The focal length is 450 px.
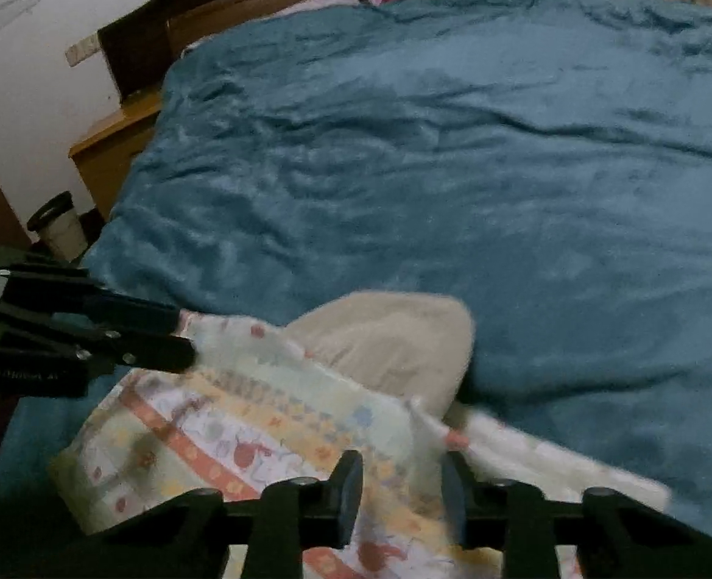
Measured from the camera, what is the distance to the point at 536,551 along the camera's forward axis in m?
0.06

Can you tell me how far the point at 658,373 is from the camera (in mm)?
184

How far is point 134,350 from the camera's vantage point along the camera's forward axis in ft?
0.58

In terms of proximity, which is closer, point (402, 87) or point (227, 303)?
point (227, 303)

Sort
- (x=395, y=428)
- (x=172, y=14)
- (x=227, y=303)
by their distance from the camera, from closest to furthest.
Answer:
1. (x=395, y=428)
2. (x=227, y=303)
3. (x=172, y=14)

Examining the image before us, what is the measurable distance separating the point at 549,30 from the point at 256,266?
101.3cm

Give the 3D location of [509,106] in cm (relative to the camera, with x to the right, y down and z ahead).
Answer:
(19.0, -24.2, 52.9)

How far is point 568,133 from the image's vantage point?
17.71 inches

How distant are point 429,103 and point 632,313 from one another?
43.6cm

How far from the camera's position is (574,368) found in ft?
0.66

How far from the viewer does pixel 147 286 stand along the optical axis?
0.40 meters

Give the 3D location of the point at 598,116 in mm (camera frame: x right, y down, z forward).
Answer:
(291, -226, 475)

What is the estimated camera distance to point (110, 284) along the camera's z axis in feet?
1.40

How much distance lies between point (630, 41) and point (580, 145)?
2.320ft

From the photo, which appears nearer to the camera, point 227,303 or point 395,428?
point 395,428

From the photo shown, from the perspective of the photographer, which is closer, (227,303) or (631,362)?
(631,362)

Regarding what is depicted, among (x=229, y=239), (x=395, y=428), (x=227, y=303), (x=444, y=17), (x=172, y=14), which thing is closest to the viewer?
(x=395, y=428)

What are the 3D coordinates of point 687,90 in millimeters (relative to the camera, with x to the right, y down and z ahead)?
(516, -350, 535)

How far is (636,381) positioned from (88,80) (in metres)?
2.22

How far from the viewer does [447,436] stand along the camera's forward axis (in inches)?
6.39

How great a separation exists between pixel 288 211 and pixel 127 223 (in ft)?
0.88

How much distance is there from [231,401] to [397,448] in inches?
4.22

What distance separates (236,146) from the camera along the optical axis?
2.322 ft
